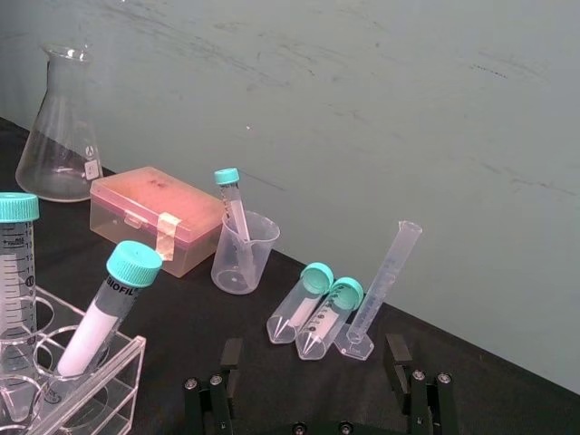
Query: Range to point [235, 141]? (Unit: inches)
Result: 27.5 inches
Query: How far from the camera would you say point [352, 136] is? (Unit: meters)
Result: 0.618 meters
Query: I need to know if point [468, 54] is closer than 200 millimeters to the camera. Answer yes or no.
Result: no
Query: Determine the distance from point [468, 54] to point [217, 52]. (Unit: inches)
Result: 16.7 inches
